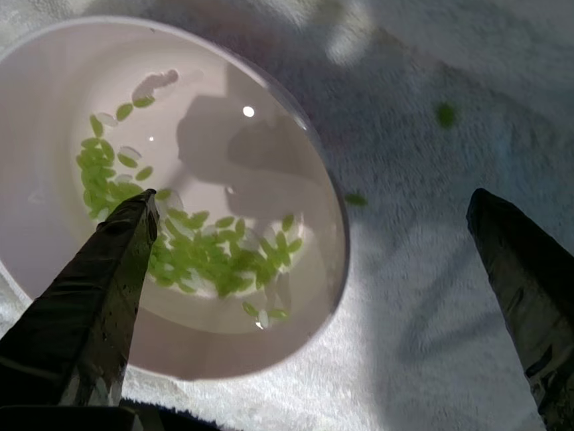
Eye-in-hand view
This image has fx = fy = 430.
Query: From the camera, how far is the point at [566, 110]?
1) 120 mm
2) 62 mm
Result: 1
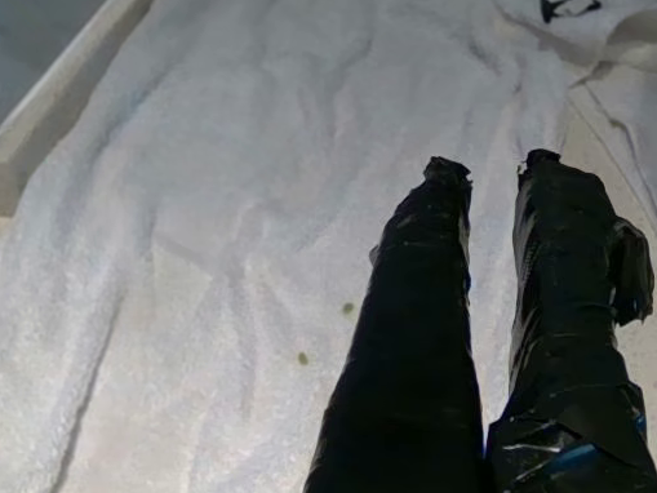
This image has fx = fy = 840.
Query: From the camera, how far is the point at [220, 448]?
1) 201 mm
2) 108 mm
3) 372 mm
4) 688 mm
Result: 3
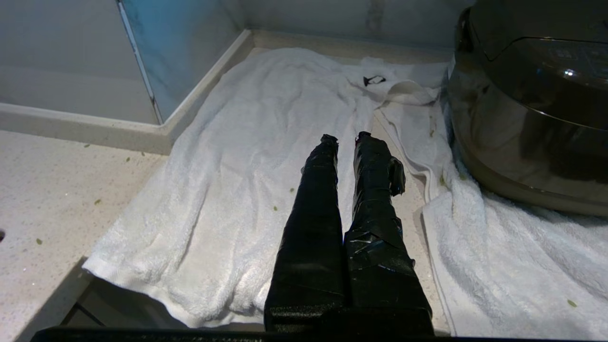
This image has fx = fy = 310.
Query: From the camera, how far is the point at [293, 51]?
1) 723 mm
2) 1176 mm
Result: 1
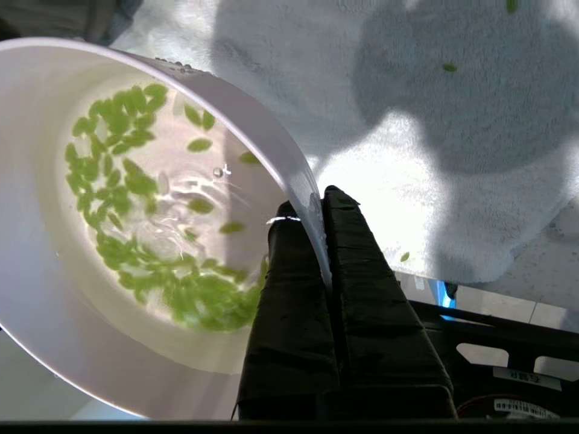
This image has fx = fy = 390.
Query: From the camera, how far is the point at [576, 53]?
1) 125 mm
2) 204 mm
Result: 2
